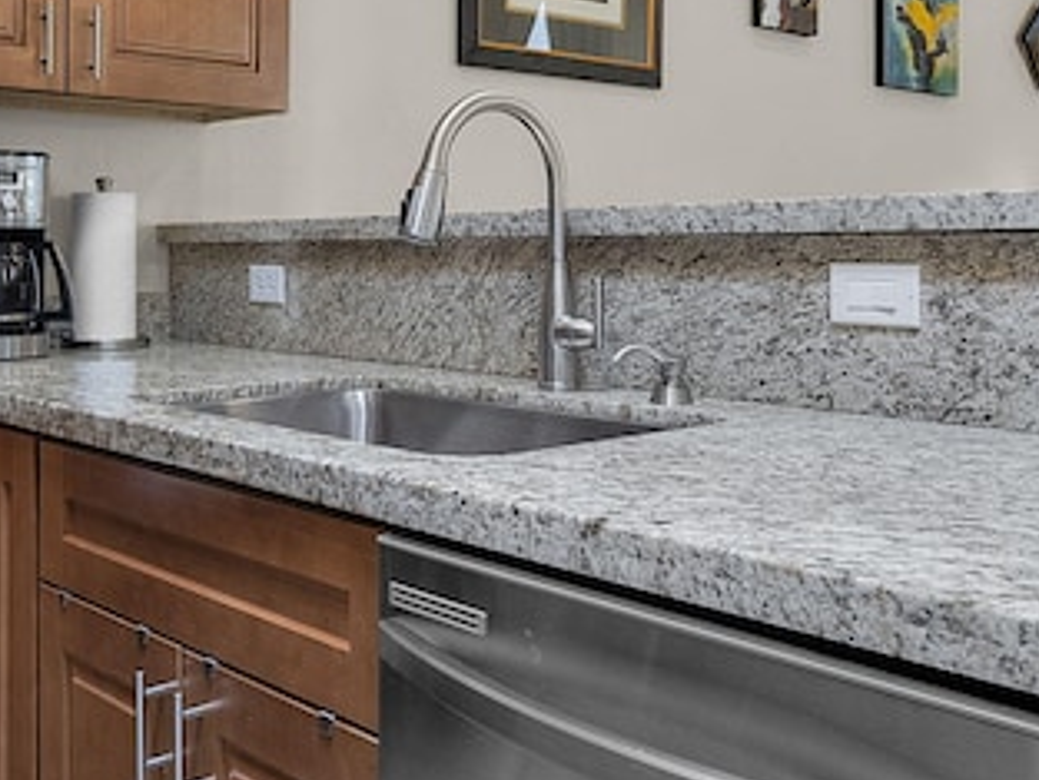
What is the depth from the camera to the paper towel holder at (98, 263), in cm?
239.6
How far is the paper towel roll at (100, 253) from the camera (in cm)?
238.3
